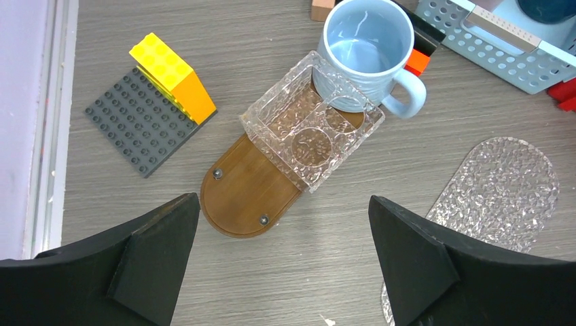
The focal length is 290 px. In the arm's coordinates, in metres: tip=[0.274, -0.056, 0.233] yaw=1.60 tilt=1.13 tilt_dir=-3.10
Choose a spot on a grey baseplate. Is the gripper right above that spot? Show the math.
Grey baseplate: pixel (145, 125)
Where the gripper would land: (287, 225)
Offset right in the picture: about -0.186 m
Offset up in the picture: about 0.124 m
Picture right, in the arm's axes = (cos(yaw), sin(yaw)) = (cos(1.60), sin(1.60)) = (-0.029, 1.000)
Picture up, in the arm's axes = (-sin(yaw), cos(yaw)) = (-1.000, -0.029)
Move = offset right * picture right + offset up * picture up = -0.186 * (-0.029, 1.000) + 0.124 * (-1.000, -0.029) = (-0.119, -0.190) m
New position = tip + move = (0.274, -0.056) + (-0.119, -0.190) = (0.155, -0.246) m
Length of the move = sqrt((-0.119)^2 + (-0.190)^2) = 0.224 m
Lined up (within 0.02 m)? 0.224 >= 0.02, so no
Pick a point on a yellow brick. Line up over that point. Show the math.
Yellow brick: pixel (164, 66)
Where the gripper would land: (287, 225)
Offset right in the picture: about -0.122 m
Offset up in the picture: about 0.148 m
Picture right, in the arm's axes = (cos(yaw), sin(yaw)) = (cos(1.60), sin(1.60)) = (-0.029, 1.000)
Picture up, in the arm's axes = (-sin(yaw), cos(yaw)) = (-1.000, -0.029)
Move = offset right * picture right + offset up * picture up = -0.122 * (-0.029, 1.000) + 0.148 * (-1.000, -0.029) = (-0.144, -0.126) m
New position = tip + move = (0.274, -0.056) + (-0.144, -0.126) = (0.130, -0.182) m
Length of the move = sqrt((-0.144)^2 + (-0.126)^2) = 0.191 m
Already lined up (within 0.02 m)? 0.191 >= 0.02, so no
